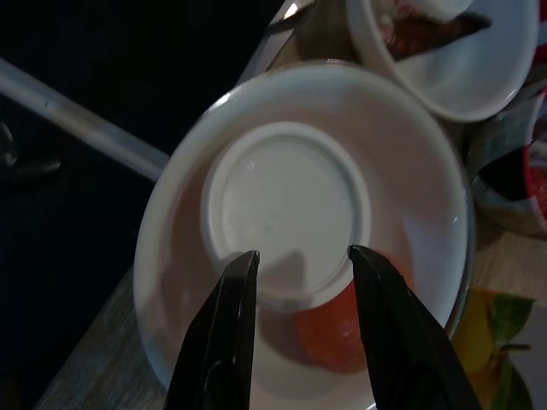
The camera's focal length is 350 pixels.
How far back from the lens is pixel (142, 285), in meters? 0.114 m.
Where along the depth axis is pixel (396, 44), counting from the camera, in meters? 0.203 m.
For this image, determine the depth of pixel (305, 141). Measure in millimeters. 133 mm.
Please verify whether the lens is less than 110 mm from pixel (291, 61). No.
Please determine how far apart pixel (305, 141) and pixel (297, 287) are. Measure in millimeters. 56 mm.
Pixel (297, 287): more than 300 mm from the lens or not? No.
